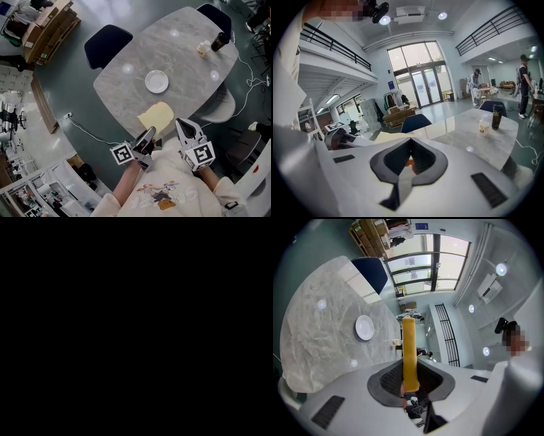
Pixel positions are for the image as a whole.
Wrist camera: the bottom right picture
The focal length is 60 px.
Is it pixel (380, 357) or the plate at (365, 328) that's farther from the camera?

pixel (380, 357)

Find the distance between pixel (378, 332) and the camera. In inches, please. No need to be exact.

19 in

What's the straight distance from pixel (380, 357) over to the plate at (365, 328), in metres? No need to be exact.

0.28 m

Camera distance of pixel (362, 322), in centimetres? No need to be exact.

32 cm

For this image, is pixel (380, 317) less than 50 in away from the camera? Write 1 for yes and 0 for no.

1

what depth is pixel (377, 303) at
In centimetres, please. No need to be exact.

49 cm

